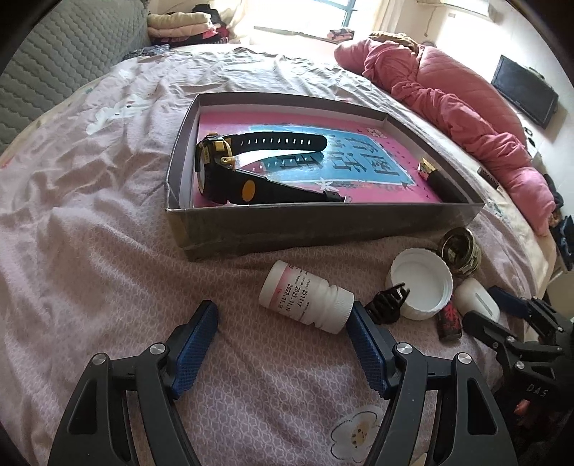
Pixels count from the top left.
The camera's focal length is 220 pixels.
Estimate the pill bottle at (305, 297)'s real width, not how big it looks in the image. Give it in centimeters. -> 2.5cm
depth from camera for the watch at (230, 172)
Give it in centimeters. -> 11.4cm
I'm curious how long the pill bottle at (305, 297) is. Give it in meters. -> 0.045m
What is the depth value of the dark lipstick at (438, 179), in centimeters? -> 20.0cm
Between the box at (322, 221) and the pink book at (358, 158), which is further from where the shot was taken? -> the pink book
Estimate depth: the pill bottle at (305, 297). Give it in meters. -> 0.104m
